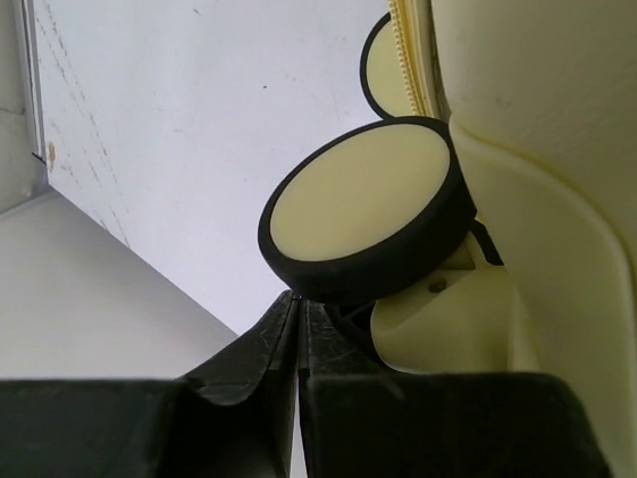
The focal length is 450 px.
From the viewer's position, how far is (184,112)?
35.7 centimetres

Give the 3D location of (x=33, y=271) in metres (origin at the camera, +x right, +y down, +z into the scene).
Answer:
(-0.345, 0.040, 0.531)

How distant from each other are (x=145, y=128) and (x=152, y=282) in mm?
250

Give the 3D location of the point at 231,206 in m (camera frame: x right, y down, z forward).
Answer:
(-0.076, -0.029, 0.389)

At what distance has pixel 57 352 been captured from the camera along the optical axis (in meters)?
0.480

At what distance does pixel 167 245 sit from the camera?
47.2 centimetres

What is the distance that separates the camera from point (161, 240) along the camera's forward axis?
0.471 m

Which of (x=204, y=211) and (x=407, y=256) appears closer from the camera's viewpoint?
(x=407, y=256)

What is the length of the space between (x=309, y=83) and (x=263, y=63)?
0.117ft

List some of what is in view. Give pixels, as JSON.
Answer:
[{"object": "yellow-and-black wheel", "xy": [361, 206]}]

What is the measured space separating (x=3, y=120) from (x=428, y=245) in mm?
558

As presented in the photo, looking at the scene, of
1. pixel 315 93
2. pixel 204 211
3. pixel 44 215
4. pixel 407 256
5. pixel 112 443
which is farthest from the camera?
pixel 44 215

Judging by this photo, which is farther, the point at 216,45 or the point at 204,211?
the point at 204,211

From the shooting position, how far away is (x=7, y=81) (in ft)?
1.519

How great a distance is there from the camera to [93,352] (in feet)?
1.620

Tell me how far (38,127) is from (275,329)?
51.8 centimetres

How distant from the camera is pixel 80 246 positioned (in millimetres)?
575

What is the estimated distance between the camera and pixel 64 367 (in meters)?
0.472
